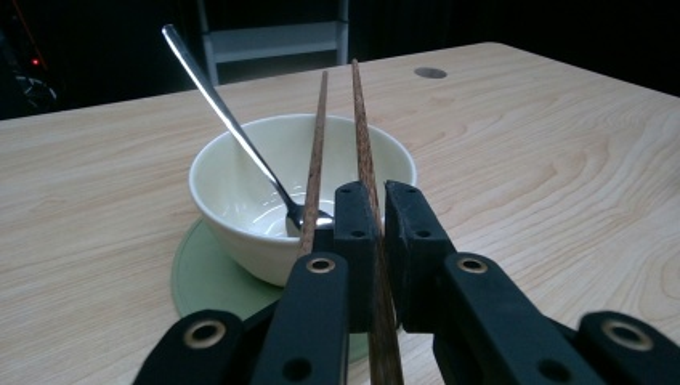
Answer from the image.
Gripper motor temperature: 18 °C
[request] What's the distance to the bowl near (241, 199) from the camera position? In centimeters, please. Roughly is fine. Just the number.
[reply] 22
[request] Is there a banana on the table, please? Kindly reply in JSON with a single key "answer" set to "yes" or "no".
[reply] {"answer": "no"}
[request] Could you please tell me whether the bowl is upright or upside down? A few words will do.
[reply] It is upright.
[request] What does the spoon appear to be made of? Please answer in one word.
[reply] Metal
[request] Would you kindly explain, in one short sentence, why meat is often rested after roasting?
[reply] Resting helps the meat keep its juices when it is cut.
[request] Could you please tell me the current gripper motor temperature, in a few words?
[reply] 18 °C
